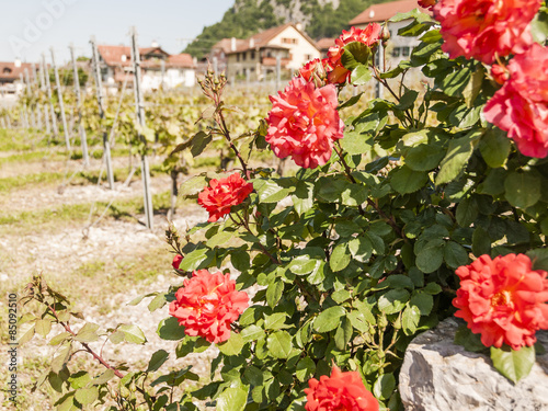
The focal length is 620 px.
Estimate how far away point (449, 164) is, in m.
0.669
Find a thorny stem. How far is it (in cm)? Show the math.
Position in the image: (91, 351)
Opposite edges: (44, 303), (152, 401)
Apparent size = sqrt((152 - 44)^2 + (401 - 303)^2) = 146 px
Actual size ≈ 20.0 cm
Distance = focal length * actual size / apparent size = 620 * 20.0 / 146 = 84.9 cm
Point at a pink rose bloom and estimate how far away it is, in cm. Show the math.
Position in the image: (305, 123)
Opposite edges: (304, 167), (305, 80)
Apparent size = sqrt((305 - 304)^2 + (167 - 80)^2) = 87 px
Actual size ≈ 9.9 cm
Distance = focal length * actual size / apparent size = 620 * 9.9 / 87 = 70.6 cm
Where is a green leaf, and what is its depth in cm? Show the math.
Position in the image: (457, 157)
Opposite edges: (438, 184), (475, 130)
Apparent size = sqrt((475 - 438)^2 + (184 - 130)^2) = 65 px
Actual size ≈ 6.9 cm
Distance = focal length * actual size / apparent size = 620 * 6.9 / 65 = 65.8 cm
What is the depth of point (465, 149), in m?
0.667
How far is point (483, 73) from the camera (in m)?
0.671
